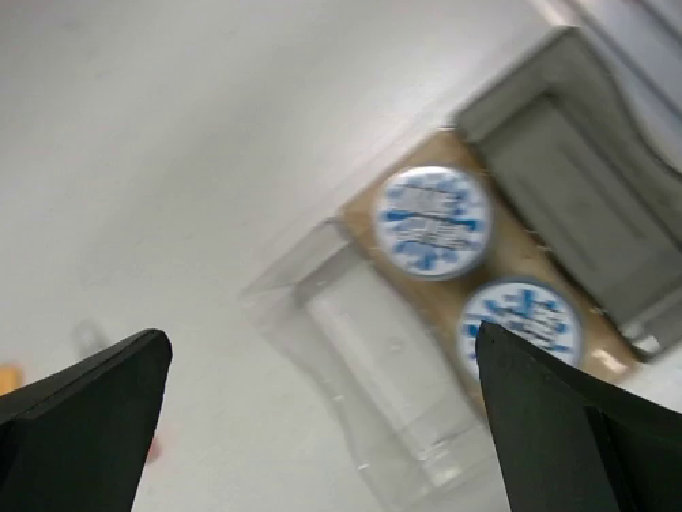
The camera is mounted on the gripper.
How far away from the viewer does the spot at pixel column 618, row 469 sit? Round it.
7 centimeters.
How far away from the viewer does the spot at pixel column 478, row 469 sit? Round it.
35 centimeters.
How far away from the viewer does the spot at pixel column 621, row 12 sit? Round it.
34 centimeters.
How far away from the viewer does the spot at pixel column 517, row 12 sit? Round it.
34 centimeters.
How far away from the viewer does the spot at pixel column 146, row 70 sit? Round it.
42 centimeters.
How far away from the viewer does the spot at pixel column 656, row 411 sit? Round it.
9 centimeters.
